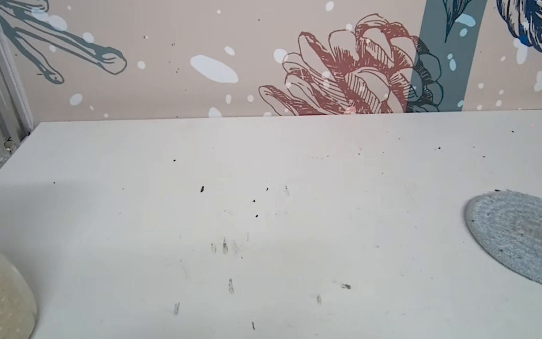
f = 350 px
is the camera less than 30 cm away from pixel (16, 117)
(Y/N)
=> N.
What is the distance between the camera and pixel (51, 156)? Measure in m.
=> 0.373
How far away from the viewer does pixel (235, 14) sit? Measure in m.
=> 0.433
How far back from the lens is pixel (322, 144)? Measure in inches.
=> 16.2
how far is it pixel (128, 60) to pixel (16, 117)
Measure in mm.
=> 162
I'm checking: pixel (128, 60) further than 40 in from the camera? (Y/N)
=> N.
